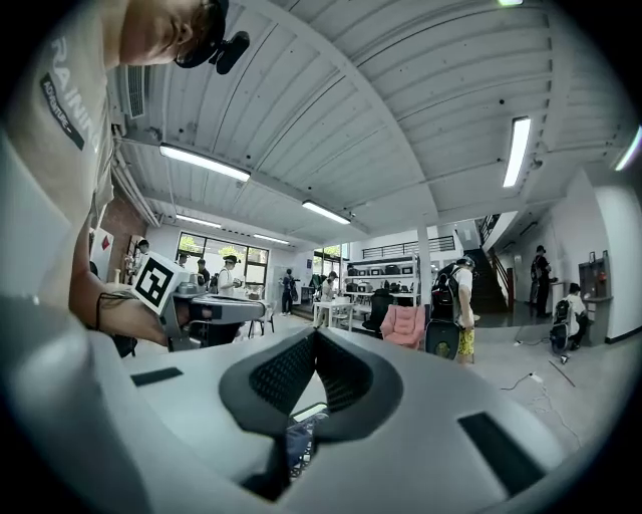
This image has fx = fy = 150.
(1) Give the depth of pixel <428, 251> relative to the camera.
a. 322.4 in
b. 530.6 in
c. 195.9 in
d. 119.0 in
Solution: d
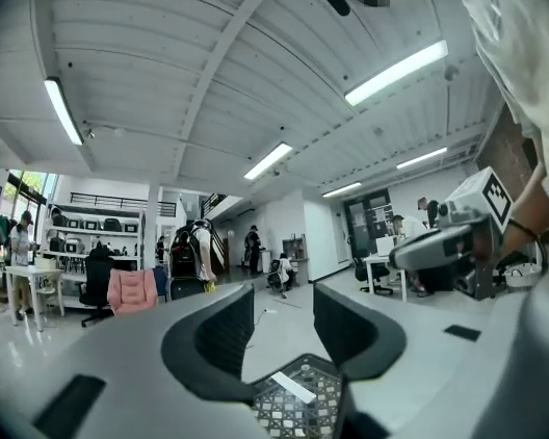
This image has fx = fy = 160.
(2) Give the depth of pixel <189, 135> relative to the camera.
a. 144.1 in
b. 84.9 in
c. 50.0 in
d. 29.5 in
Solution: b
